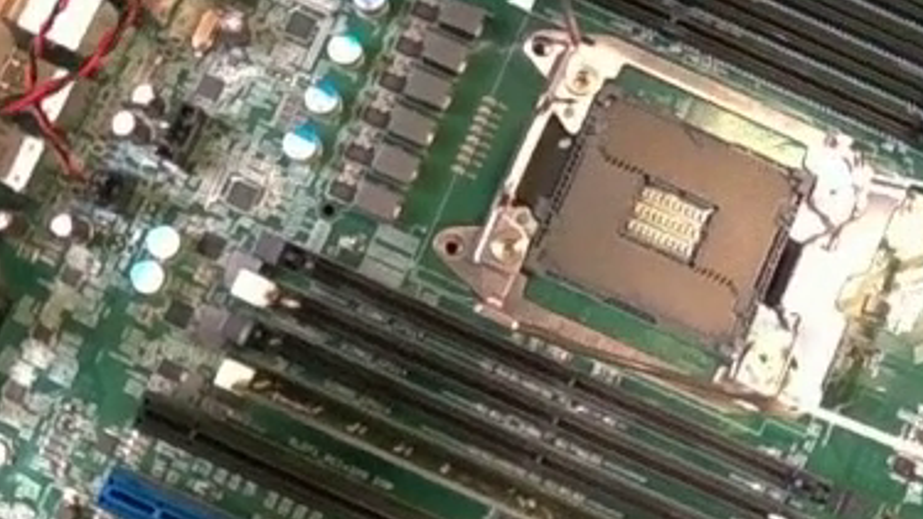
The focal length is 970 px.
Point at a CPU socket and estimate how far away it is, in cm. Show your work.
Location: (660, 215)
Opposite edges: (532, 161), (772, 270)
Size in pixels = sqrt((772 - 532)**2 + (270 - 161)**2) = 264 px
True size ~ 6.6 cm
Distance from the camera = focal length * true size / size in pixels = 970 * 6.6 / 264 = 24.2 cm
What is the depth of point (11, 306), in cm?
24.3
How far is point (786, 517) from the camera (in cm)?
23.6
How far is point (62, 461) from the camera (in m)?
0.240
